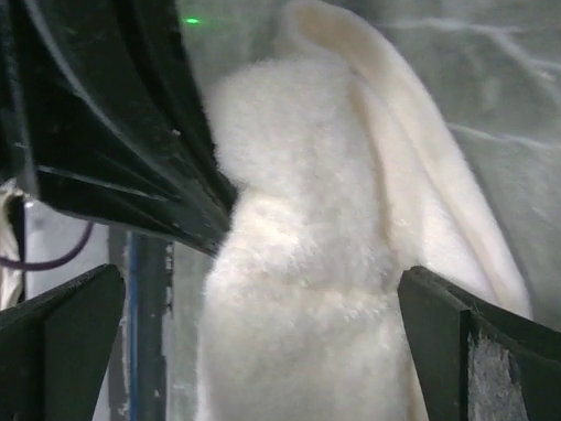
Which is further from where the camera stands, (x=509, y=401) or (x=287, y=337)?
(x=287, y=337)

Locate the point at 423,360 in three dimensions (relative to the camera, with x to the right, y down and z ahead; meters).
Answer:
(0.038, 0.040, 0.126)

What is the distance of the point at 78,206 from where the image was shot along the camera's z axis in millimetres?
168

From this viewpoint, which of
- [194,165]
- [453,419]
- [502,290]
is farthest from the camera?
[194,165]

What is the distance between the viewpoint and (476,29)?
5.52 inches

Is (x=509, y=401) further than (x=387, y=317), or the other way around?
(x=387, y=317)

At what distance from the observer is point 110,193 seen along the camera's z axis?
172 millimetres

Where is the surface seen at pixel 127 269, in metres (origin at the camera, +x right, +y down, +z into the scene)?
(-0.116, 0.045, 0.362)

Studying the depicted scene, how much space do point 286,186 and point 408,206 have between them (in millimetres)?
37

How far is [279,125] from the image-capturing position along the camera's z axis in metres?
0.142

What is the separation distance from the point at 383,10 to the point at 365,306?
4.08 inches

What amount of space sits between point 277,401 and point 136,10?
113mm

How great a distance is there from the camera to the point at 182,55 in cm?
14.3

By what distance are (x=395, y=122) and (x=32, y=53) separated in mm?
102

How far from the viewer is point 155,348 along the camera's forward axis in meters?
0.329

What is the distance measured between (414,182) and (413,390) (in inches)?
2.42

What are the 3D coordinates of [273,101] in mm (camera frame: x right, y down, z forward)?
(-2, -32, 143)

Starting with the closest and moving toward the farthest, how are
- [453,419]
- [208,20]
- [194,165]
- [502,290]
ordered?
[453,419], [502,290], [194,165], [208,20]

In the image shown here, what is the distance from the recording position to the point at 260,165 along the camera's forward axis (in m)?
0.143

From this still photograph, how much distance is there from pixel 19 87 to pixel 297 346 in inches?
4.00

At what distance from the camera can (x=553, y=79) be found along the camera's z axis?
0.123 m

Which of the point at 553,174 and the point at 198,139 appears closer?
the point at 553,174

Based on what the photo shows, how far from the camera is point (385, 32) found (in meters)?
0.168
